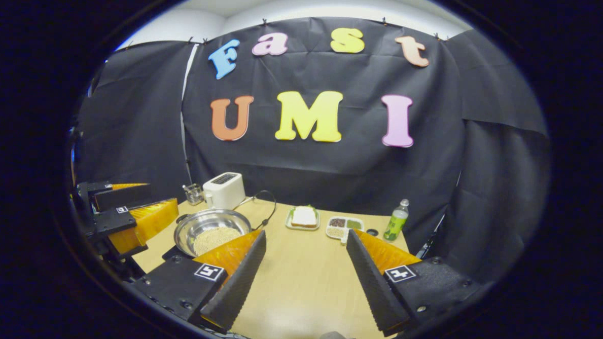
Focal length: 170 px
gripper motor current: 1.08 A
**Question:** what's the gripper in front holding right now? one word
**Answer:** nothing

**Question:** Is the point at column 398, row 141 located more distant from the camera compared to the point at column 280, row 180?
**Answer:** no

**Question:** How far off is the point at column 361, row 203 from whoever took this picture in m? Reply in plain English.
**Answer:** The distance between the lens and the point at column 361, row 203 is 0.867m.

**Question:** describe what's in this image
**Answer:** A fisheye view past two gripper fingers of a wooden table with a metal bowl, a white toaster-like appliance, a plate with bread, a divided tray and a green bottle, in front of black curtains with colorful letters reading "Fast UMI".

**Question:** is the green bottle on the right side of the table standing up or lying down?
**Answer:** standing up

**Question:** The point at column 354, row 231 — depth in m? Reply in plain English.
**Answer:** Measured from the camera, the point at column 354, row 231 is 0.136m away.

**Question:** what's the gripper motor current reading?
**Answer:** 1.08 A

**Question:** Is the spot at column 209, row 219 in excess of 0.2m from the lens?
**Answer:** yes

